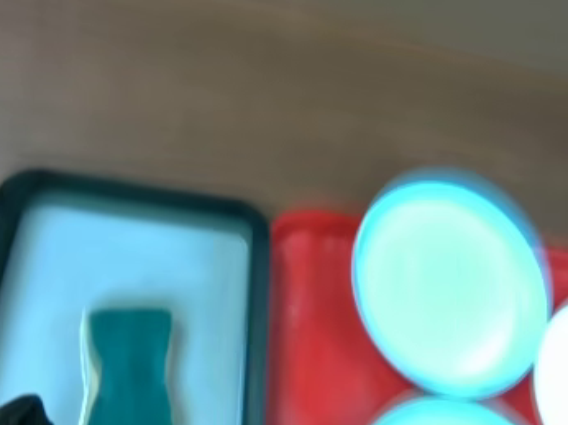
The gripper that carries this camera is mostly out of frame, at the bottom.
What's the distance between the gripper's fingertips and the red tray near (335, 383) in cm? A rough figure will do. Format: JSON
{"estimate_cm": 31}
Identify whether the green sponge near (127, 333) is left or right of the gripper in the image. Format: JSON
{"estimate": "left"}
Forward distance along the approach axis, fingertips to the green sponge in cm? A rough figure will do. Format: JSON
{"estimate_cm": 21}
